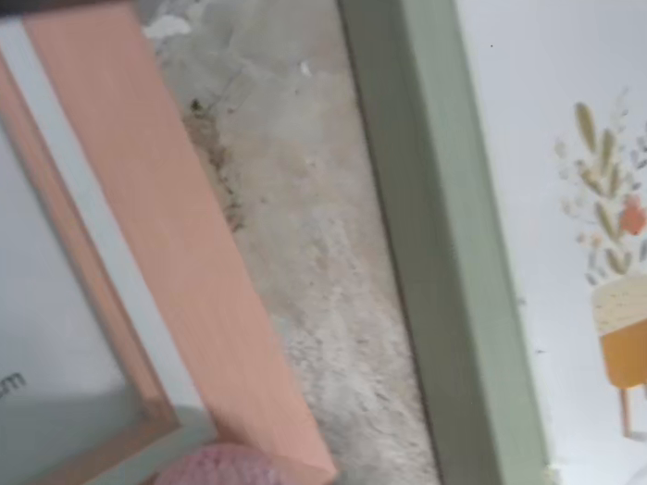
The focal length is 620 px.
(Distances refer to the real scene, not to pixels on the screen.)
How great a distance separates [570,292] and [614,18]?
0.263 ft

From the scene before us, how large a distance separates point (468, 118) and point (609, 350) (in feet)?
0.244

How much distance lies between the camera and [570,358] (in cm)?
16.4

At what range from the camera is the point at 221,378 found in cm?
11.6

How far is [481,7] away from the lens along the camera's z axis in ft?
0.566

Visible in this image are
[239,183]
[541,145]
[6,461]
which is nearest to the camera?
[6,461]

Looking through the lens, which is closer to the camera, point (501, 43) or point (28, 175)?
point (28, 175)

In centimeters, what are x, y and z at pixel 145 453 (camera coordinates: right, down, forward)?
(-3.2, 3.6, 10.7)

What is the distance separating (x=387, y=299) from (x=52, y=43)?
8.5 centimetres

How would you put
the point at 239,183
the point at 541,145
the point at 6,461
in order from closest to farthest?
the point at 6,461 → the point at 239,183 → the point at 541,145

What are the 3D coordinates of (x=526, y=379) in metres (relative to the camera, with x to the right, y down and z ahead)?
(0.047, 0.030, 0.141)

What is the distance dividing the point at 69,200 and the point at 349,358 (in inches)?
2.64

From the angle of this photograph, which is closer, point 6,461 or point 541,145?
point 6,461

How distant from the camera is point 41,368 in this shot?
107 millimetres

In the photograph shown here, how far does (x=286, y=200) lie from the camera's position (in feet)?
0.472

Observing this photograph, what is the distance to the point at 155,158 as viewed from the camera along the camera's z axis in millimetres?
121

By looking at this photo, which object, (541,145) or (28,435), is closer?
(28,435)

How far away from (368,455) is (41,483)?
0.071 m

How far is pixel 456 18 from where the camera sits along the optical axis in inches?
5.99

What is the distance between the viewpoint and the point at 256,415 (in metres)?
0.116

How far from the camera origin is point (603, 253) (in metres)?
0.176

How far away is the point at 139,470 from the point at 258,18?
0.096 metres

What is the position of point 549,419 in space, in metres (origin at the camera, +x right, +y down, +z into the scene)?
(0.054, 0.040, 0.144)
